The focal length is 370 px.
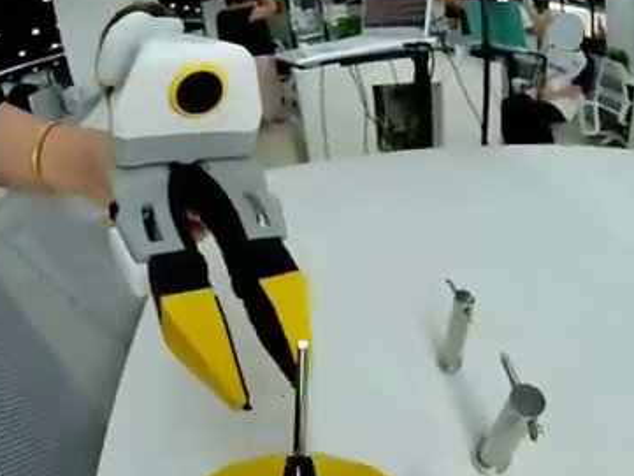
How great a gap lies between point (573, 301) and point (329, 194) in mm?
311

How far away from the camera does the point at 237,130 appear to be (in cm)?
18.2

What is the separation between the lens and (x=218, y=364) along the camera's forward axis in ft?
0.38

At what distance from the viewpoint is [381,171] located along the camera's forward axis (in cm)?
52.2

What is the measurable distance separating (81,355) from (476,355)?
12.56 inches

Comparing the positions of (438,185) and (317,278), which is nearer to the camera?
(317,278)

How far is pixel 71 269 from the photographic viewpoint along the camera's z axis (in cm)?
28.5

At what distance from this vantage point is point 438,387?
0.22 m

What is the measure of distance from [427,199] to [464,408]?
28.1cm

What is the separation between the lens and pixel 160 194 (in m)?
0.16

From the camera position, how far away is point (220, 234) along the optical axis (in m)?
0.18

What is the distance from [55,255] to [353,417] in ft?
0.93

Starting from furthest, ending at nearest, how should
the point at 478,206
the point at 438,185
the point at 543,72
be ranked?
1. the point at 543,72
2. the point at 438,185
3. the point at 478,206

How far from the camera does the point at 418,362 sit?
239 mm

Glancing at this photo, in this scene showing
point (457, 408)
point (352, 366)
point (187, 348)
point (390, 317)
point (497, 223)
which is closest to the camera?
point (187, 348)

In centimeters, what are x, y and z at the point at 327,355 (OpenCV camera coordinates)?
(0.8, 8.3, 25.4)

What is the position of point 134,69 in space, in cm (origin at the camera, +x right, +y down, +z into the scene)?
(-7.8, -7.9, 14.0)

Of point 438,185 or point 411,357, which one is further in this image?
point 438,185

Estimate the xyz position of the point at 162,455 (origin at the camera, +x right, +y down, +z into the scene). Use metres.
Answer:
(-0.096, 0.135, 0.190)

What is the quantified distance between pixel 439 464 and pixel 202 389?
0.17 metres

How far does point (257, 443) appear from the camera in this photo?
198mm

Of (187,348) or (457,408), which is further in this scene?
(457,408)

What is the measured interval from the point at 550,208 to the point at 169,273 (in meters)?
0.44
